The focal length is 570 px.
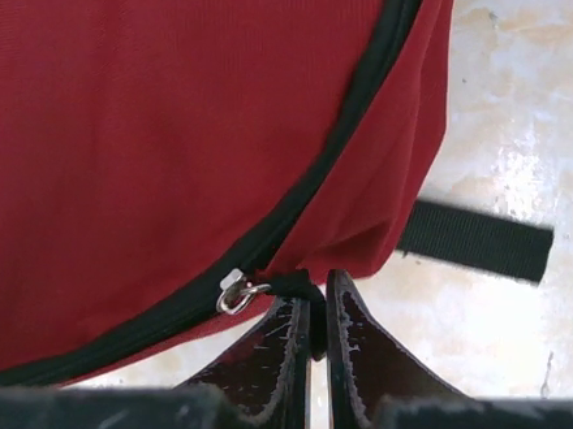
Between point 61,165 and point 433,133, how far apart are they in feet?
0.480

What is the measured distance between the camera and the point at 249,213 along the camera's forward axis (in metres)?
0.206

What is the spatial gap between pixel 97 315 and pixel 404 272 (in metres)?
0.128

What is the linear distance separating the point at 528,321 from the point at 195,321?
0.159m

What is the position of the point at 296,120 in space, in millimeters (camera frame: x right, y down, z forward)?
(4, -33, 196)

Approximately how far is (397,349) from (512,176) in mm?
167

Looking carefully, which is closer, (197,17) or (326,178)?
(326,178)

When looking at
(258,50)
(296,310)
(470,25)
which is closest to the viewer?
(296,310)

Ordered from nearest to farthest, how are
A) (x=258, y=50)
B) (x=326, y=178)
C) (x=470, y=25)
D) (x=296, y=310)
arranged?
1. (x=296, y=310)
2. (x=326, y=178)
3. (x=258, y=50)
4. (x=470, y=25)

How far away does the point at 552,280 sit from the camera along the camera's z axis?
23.4cm

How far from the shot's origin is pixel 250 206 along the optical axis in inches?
8.10

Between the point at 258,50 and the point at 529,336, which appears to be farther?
the point at 529,336

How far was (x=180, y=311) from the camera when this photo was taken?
14.5 centimetres

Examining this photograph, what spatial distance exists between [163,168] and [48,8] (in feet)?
0.250

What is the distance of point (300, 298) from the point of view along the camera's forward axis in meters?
0.117

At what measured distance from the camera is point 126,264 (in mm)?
227

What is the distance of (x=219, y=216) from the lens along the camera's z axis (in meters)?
0.211

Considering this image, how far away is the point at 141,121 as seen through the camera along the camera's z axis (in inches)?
8.52

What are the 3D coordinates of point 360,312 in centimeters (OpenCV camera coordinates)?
(1.4, 1.9, 10.8)

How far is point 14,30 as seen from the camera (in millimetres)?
225

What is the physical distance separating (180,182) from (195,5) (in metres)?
0.064

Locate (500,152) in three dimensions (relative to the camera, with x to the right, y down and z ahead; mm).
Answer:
(91, -26, 231)

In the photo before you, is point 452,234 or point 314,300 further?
point 452,234
